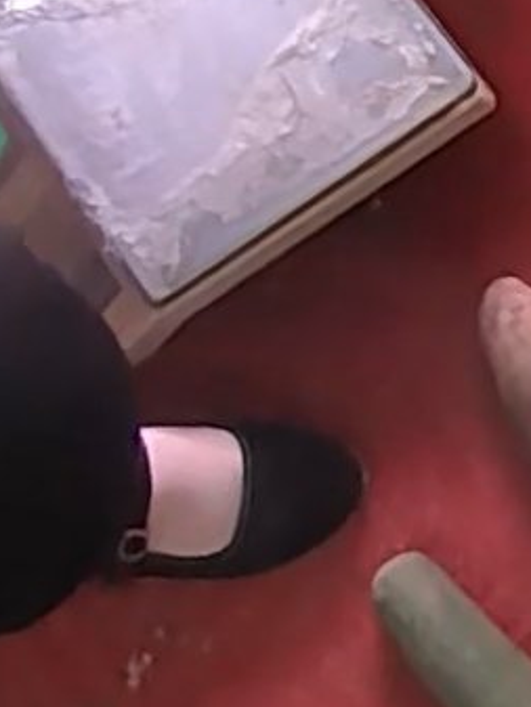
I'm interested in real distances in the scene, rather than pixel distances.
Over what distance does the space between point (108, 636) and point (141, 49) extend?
0.356 meters

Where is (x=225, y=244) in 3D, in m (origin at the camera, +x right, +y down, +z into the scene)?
(-0.023, -0.063, 0.748)

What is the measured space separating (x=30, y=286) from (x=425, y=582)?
1.320ft

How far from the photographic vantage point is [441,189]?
0.856m

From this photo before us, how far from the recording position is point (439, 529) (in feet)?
2.693

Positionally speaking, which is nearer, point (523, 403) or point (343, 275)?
point (523, 403)

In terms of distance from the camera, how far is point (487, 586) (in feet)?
2.666

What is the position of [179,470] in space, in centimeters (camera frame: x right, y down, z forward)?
(-4.8, 6.6, 75.7)

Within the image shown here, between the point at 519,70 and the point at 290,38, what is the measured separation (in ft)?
0.662

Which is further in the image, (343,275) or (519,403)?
(343,275)

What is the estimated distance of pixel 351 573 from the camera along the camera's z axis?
82.3 centimetres

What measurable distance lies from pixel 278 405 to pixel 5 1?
306 mm

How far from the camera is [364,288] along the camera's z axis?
0.850 m

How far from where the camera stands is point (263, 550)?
78.9 centimetres

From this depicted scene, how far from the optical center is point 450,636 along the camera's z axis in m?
0.759

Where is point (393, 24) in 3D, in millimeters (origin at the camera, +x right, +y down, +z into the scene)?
(76, -197, 751)

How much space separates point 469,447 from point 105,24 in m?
0.349

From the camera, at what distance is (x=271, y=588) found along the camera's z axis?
820 mm

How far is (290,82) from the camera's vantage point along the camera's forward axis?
0.762 m

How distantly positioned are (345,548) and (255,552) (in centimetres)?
6.7

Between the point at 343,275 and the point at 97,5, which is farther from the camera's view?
the point at 343,275
